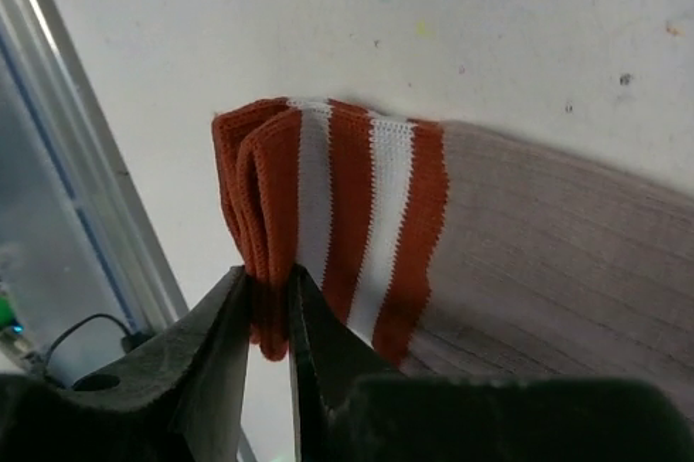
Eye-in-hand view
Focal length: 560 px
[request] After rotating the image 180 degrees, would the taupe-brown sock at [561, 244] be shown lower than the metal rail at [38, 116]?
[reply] no
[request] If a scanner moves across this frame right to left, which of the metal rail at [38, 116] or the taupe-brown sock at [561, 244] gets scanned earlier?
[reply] the taupe-brown sock
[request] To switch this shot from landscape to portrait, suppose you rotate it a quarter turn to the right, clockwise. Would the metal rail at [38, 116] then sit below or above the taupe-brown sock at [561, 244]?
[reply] above
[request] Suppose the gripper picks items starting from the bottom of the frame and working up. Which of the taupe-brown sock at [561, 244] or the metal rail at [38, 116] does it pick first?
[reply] the taupe-brown sock
